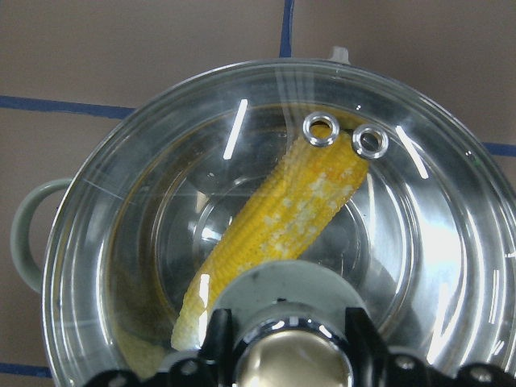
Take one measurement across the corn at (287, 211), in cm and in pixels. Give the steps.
Real span ~ 17.2 cm
Edge pixels: (177, 347), (349, 136)
Apparent span = sqrt((349 - 177)**2 + (347 - 136)**2) = 272 px
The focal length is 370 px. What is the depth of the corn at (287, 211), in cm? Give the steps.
Distance from the camera = focal length * real span / apparent span = 370 * 17.2 / 272 = 23.4 cm
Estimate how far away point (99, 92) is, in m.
0.32
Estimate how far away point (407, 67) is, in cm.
31.4
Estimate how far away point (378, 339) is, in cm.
12.6
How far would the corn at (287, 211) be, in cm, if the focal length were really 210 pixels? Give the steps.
Distance from the camera = focal length * real span / apparent span = 210 * 17.2 / 272 = 13.3 cm
